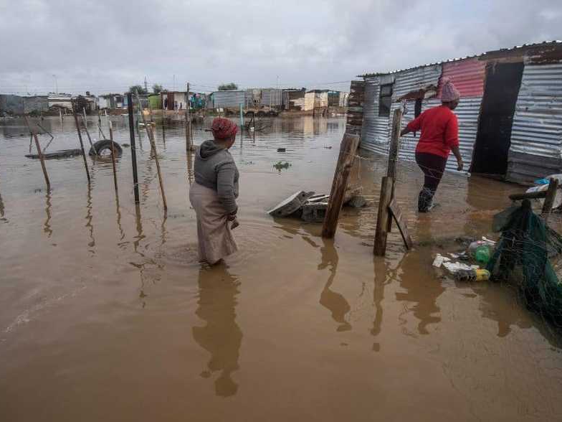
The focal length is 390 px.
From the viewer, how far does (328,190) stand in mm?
10287

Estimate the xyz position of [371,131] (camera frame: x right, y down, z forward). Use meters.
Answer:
(4.05, -3.59, 18.10)

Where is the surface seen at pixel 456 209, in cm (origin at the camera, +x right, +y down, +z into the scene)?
(342, -2, 803)

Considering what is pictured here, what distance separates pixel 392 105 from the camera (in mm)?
15947

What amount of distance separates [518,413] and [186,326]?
263cm

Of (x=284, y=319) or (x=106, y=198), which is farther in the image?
(x=106, y=198)

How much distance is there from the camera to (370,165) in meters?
14.7

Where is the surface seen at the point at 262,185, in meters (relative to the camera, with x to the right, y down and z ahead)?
(-0.51, -0.68, 10.46)

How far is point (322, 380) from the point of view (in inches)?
117

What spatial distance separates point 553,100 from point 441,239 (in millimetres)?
6100

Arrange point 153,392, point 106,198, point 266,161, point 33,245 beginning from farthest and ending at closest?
point 266,161, point 106,198, point 33,245, point 153,392

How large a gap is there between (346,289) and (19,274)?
13.0ft

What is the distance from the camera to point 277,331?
11.8 ft

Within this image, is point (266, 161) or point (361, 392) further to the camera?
point (266, 161)

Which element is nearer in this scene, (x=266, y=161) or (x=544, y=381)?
(x=544, y=381)

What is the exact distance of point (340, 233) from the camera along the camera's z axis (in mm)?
6350

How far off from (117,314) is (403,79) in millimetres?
14069

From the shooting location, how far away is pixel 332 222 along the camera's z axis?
601 centimetres

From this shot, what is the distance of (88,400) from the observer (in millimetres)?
2656

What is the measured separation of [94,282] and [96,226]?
252 centimetres

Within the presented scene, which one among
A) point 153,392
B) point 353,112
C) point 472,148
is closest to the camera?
point 153,392

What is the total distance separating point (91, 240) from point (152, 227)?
3.51 ft

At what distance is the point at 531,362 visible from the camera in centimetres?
326
